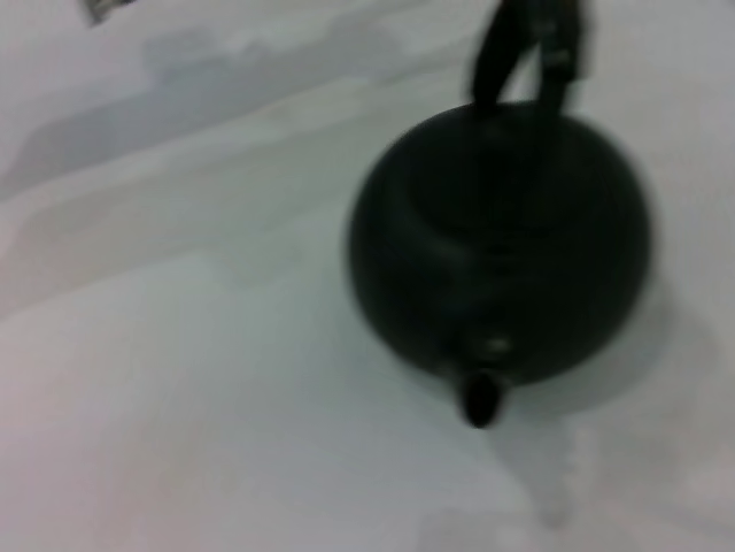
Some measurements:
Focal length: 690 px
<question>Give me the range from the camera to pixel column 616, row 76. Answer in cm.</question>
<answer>43.9 cm</answer>
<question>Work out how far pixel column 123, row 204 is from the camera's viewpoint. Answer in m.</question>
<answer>0.411 m</answer>
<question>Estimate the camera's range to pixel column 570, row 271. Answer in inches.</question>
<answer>9.7 in</answer>
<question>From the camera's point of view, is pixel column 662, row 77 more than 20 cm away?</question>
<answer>yes</answer>
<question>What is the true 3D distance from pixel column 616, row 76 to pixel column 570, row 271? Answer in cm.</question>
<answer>24.5 cm</answer>
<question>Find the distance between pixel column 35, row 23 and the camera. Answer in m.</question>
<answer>0.551 m</answer>
